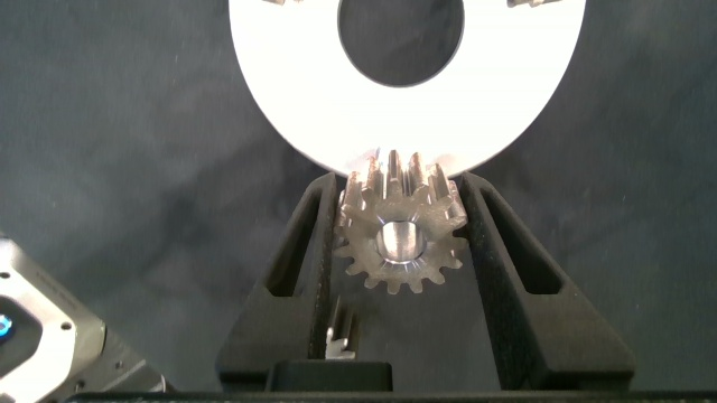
Estimate the camera's range to the spot at pixel (201, 176).
A) 0.188 m
B) 0.130 m
C) 0.091 m
A
From the camera, how far is the smaller gear near (400, 237)?
A) 0.108 m
B) 0.172 m
C) 0.067 m
A
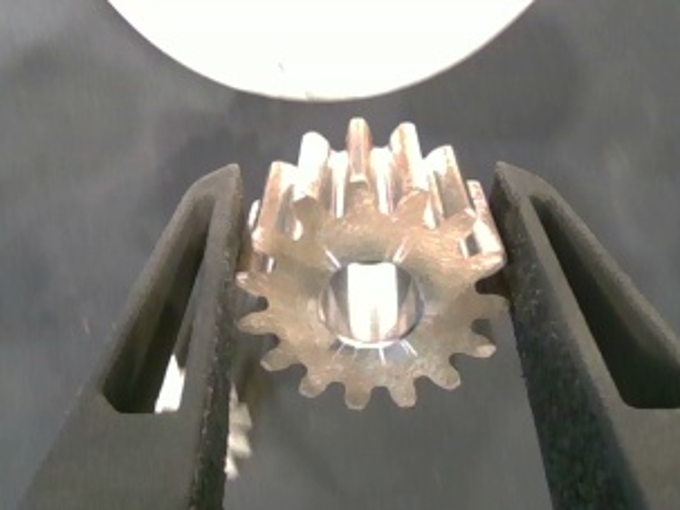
Estimate the camera's range to the spot at pixel (418, 488).
A) 0.260 m
B) 0.118 m
C) 0.384 m
D) 0.175 m
A
From the camera, how far is the spot at pixel (351, 162)?
A) 0.468 m
B) 0.177 m
C) 0.109 m
D) 0.287 m
C
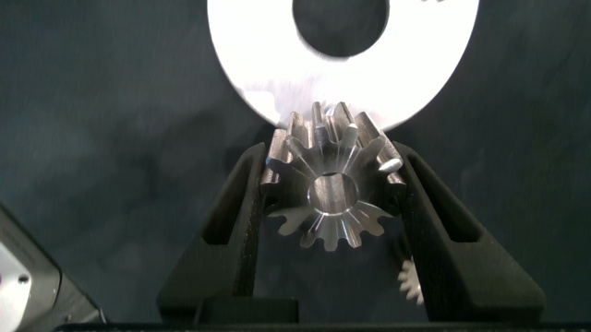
Estimate the camera's range to the larger gear near (330, 195).
A) 0.111 m
B) 0.171 m
A
From the camera, how far is the spot at pixel (379, 205)?
A) 0.021 m
B) 0.105 m
C) 0.061 m
D) 0.036 m
B
